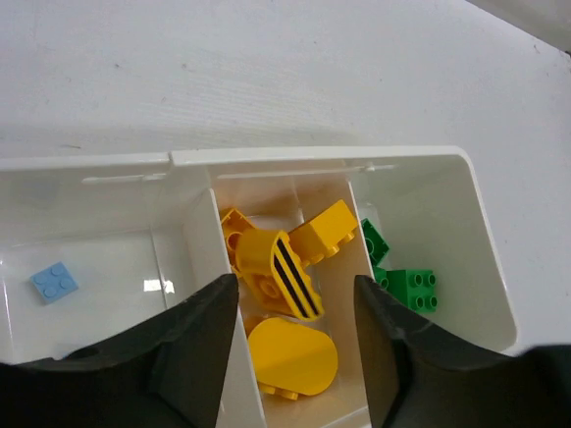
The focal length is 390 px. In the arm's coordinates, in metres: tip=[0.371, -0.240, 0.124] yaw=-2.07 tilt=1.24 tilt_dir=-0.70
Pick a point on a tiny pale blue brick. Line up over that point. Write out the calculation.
Tiny pale blue brick: at (53, 282)
Spot straight below the gripper: (218, 312)
Error right in the picture ≈ -0.091 m
Error up in the picture ≈ 0.010 m
Picture right, in the arm's axes = (cos(yaw), sin(yaw)) = (cos(-2.07), sin(-2.07)) = (-0.479, -0.878)
Picture up, in the arm's axes = (-sin(yaw), cos(yaw)) = (0.878, -0.479)
Move = error right * picture right + error up * picture up = -0.091 * (-0.479, -0.878) + 0.010 * (0.878, -0.479) = (0.052, 0.075) m
Target = tip + move = (0.371, -0.240) + (0.052, 0.075) = (0.423, -0.165) m
Length of the move = sqrt(0.052^2 + 0.075^2) = 0.091 m
Already lined up (within 0.02 m)? 0.091 >= 0.02, so no
